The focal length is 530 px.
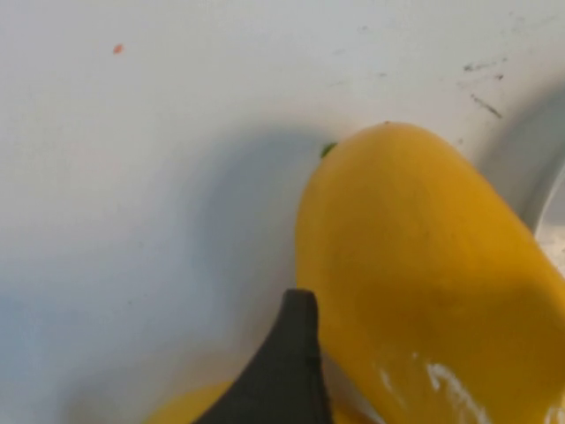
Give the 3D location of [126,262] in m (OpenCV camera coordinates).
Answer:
(-0.049, 0.014, 0.173)

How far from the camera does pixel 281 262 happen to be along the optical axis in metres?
0.184

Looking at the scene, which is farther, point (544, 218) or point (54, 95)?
point (544, 218)

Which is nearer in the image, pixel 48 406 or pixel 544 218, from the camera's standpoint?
pixel 48 406

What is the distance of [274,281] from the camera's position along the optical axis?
18.4cm

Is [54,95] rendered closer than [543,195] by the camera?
Yes

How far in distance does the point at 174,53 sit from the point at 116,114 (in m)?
0.028

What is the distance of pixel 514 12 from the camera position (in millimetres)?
205

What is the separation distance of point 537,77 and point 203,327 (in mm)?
156

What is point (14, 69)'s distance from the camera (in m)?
0.168

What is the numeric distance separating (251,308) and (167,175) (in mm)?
53

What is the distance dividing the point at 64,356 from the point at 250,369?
111 mm

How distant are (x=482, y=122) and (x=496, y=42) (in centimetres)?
3.1

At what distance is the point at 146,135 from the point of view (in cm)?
17.6

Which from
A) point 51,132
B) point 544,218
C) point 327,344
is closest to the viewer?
point 327,344

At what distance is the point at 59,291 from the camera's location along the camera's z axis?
16.9 cm

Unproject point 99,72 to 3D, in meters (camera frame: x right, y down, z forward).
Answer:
(-0.058, -0.047, 0.174)

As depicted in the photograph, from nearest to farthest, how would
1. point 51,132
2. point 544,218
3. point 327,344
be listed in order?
point 327,344 → point 51,132 → point 544,218

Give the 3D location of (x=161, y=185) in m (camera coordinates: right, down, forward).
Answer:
(-0.039, -0.011, 0.176)

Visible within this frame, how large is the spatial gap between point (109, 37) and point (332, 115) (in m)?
0.079

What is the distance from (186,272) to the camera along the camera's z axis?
0.581 ft

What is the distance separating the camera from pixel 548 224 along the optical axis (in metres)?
0.199

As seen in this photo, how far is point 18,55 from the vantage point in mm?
169
